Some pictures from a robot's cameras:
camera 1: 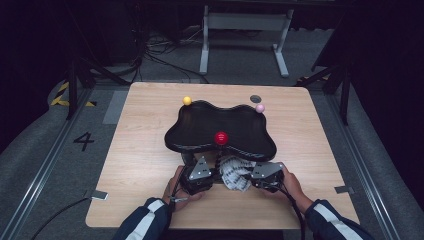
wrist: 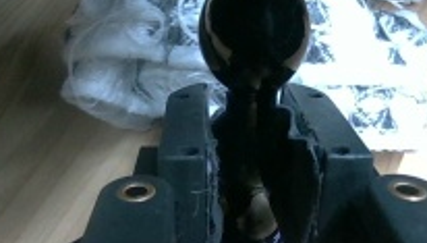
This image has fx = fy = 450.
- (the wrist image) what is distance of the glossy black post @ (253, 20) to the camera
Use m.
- The glossy black post @ (253, 20) has a depth from the camera of 0.078 m.
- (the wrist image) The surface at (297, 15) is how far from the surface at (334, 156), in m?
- Between the surface at (334, 156) and the surface at (297, 15), the distance is 0.025 m.
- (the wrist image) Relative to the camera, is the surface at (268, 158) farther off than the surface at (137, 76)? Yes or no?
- no
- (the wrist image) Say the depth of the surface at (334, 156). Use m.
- The distance between the lens and the surface at (334, 156) is 0.077 m.
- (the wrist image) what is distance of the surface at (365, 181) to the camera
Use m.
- From the lens, the surface at (365, 181) is about 0.079 m away.
